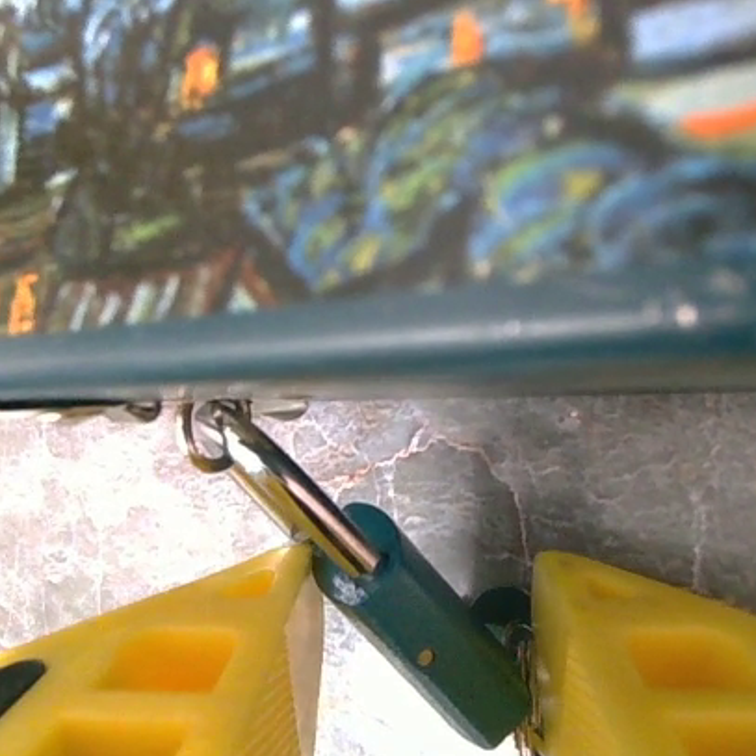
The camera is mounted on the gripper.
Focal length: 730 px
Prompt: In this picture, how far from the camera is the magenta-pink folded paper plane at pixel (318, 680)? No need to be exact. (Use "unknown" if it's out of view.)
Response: unknown

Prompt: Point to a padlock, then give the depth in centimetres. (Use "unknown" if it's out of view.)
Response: (428, 632), 8cm

